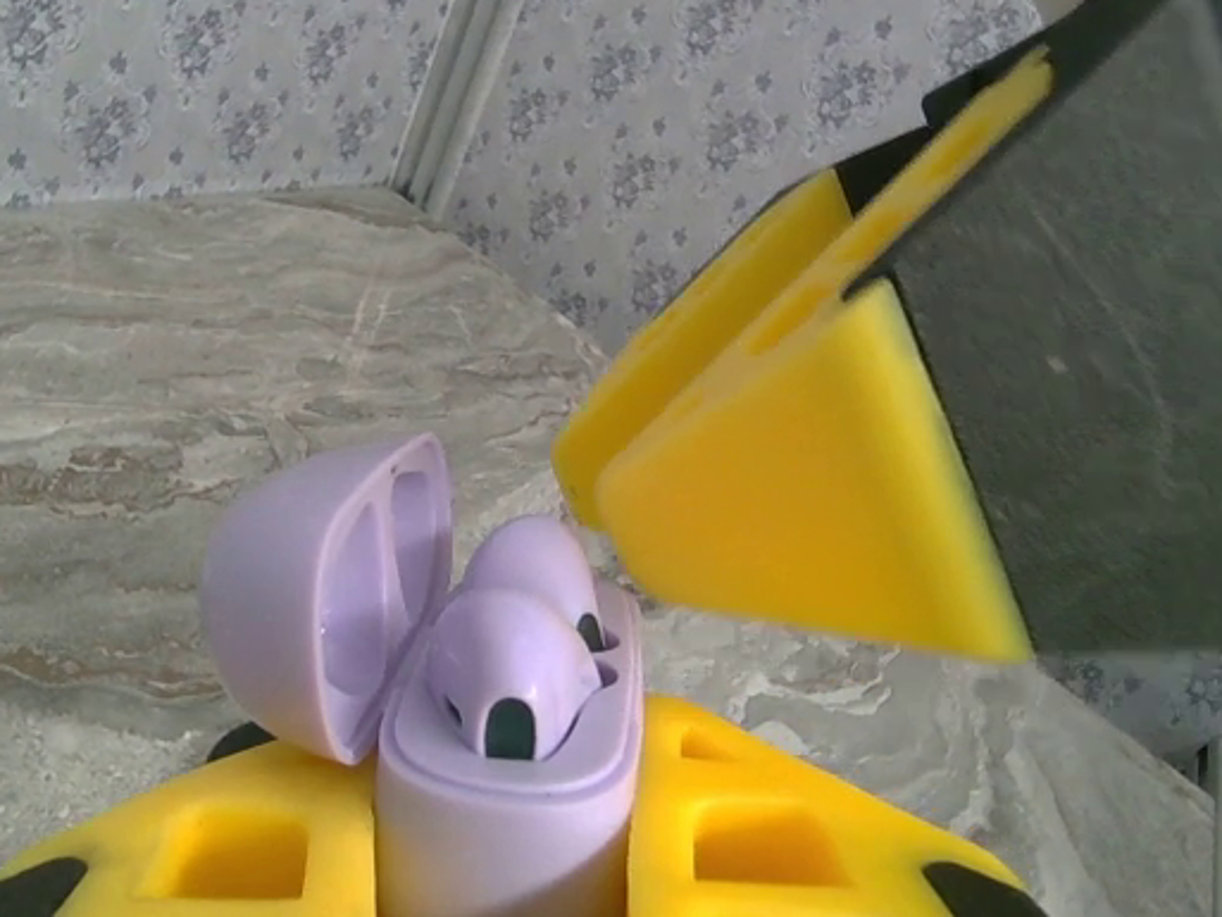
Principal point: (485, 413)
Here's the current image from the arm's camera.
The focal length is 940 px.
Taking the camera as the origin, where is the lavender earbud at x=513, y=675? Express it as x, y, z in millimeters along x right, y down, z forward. [2, 19, 68]
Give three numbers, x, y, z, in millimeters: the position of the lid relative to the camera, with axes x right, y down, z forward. [-11, 11, 67]
